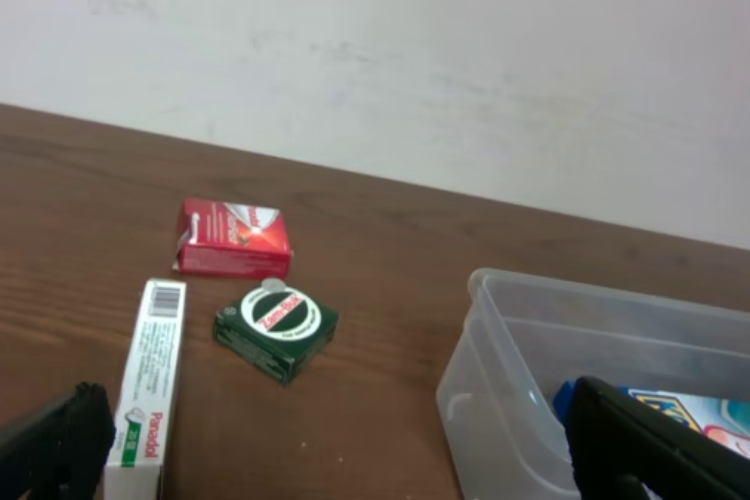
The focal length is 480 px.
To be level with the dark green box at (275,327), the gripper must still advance 189 mm.
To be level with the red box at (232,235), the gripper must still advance 275 mm.
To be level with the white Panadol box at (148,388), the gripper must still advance 101 mm.
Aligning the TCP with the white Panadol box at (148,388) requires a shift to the left.
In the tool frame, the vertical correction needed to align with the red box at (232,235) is 98 mm down.
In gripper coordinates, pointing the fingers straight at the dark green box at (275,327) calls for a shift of 34 mm to the left and 123 mm down.
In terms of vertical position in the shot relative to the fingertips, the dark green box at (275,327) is further up.
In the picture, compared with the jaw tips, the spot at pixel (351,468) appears lower.
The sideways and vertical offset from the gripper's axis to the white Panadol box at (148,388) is 84 mm to the left and 92 mm down.
